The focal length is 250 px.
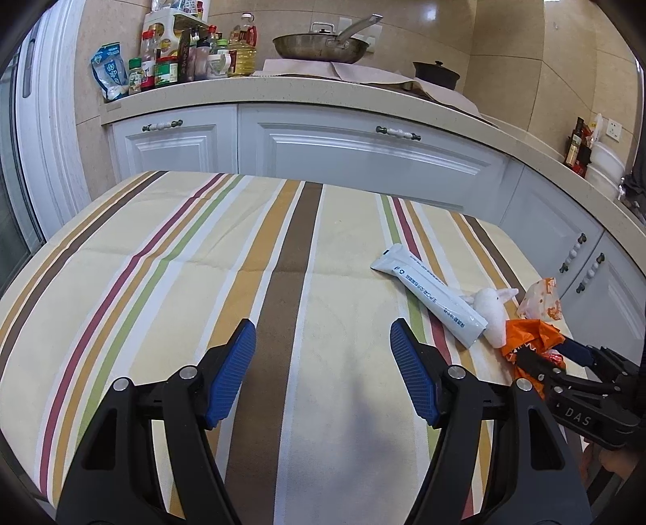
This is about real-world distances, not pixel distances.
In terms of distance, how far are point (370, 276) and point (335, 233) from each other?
7.7cm

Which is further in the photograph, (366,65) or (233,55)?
(366,65)

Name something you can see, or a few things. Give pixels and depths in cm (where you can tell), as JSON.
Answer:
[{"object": "striped cloth-covered table", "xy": [162, 283], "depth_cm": 19.7}, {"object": "long white-and-grey plastic packet", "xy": [430, 297], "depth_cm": 19.8}, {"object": "orange crinkled plastic bag", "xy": [533, 337]}, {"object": "crumpled white tissue wad", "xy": [495, 311], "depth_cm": 17.8}]

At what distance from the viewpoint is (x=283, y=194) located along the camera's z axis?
1.161 ft

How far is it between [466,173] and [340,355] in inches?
27.05

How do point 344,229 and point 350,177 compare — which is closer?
point 344,229

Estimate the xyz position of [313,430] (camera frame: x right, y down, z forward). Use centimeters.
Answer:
(-0.7, 10.3, 12.7)

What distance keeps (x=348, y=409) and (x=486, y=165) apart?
0.764m

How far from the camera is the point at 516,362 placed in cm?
15.3

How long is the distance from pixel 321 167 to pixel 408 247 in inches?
15.16

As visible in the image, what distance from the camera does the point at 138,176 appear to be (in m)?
0.385

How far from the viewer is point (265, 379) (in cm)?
14.9

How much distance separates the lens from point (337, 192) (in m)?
0.379

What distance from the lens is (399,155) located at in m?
0.578

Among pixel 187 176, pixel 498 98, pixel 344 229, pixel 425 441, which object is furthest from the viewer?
pixel 498 98

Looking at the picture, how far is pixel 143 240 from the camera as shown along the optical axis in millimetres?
240

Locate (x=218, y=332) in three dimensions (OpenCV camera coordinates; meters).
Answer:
(-0.080, 0.054, 0.171)

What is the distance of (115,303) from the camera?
0.553 feet
